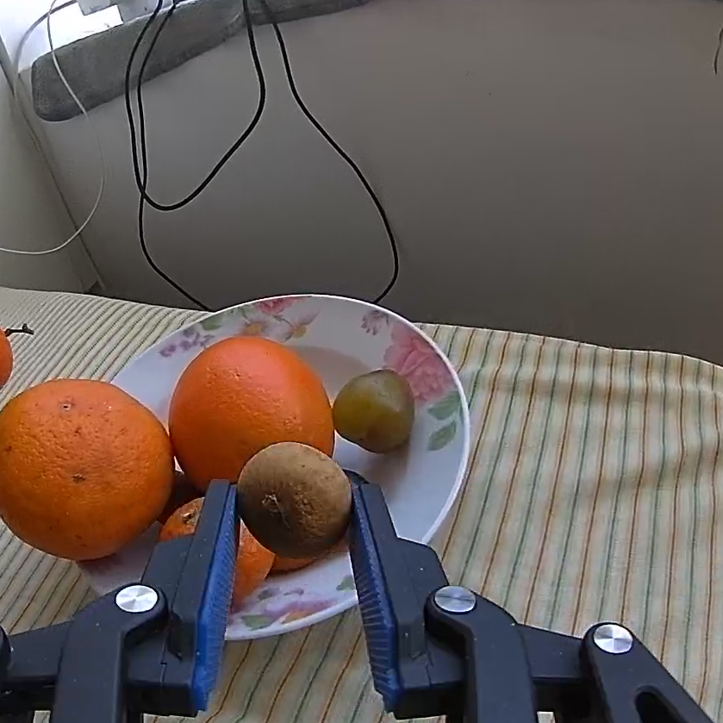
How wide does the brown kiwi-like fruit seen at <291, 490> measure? 0.026m
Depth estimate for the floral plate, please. 0.250m
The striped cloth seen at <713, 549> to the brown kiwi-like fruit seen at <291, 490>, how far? 0.170m
